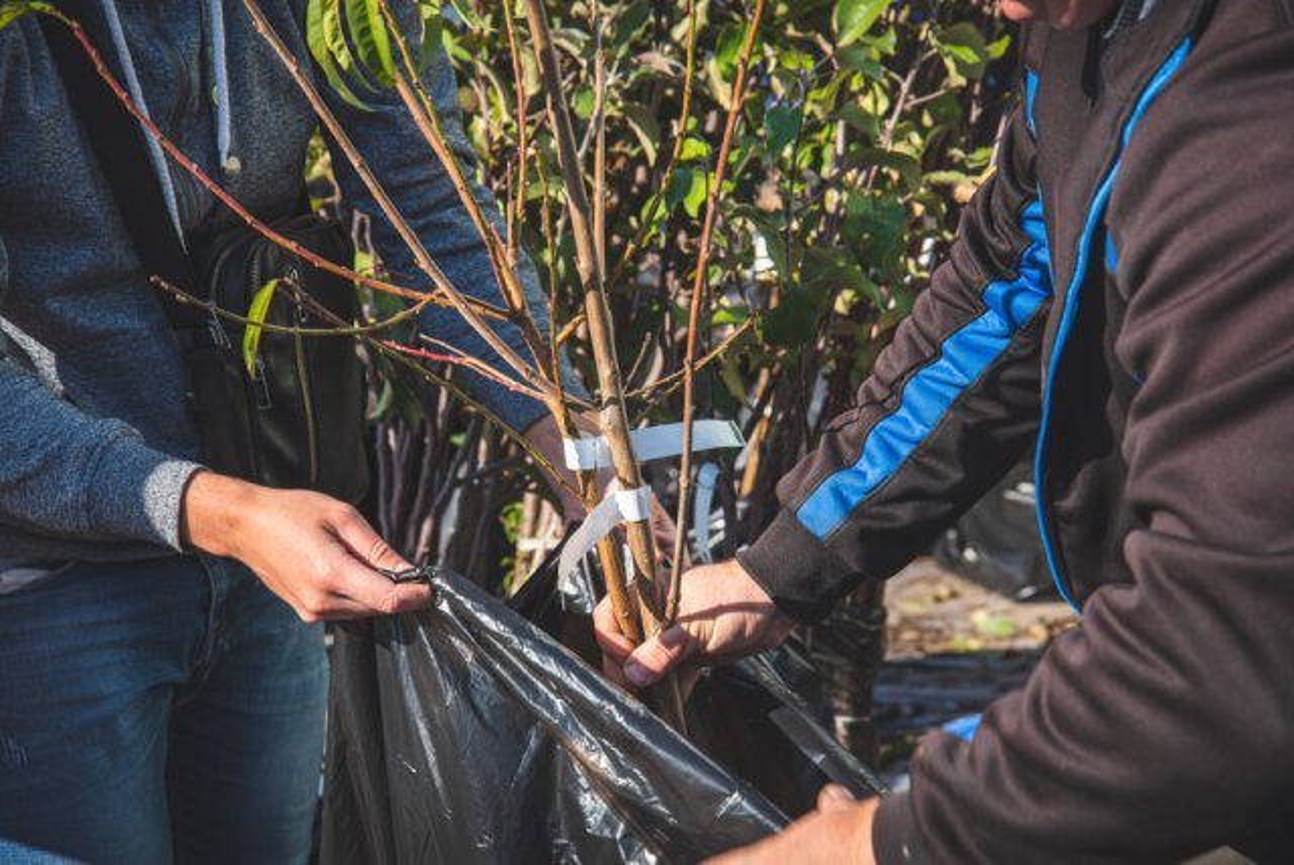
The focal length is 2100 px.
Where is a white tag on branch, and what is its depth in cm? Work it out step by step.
Pixel: (654, 443)
Opposite edges: (567, 455), (741, 431)
Apparent size = sqrt((741 - 567)^2 + (455 - 431)^2) = 176 px
Actual size ≈ 12.5 cm
Distance from the camera = focal length * actual size / apparent size = 2100 * 12.5 / 176 = 149.1 cm
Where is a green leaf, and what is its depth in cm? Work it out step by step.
Pixel: (255, 324)
Opposite edges: (247, 372), (271, 279)
Apparent size = sqrt((271 - 247)^2 + (372 - 279)^2) = 96 px
Actual size ≈ 6.4 cm
Distance from the camera = focal length * actual size / apparent size = 2100 * 6.4 / 96 = 140.0 cm
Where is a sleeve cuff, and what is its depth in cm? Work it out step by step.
Pixel: (797, 570)
Opposite edges: (761, 536), (836, 603)
Apparent size = sqrt((836 - 761)^2 + (603 - 536)^2) = 101 px
Actual size ≈ 7.4 cm
Distance from the camera = focal length * actual size / apparent size = 2100 * 7.4 / 101 = 153.9 cm
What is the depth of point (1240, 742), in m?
1.102
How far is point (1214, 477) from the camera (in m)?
1.101
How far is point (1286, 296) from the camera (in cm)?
107.6
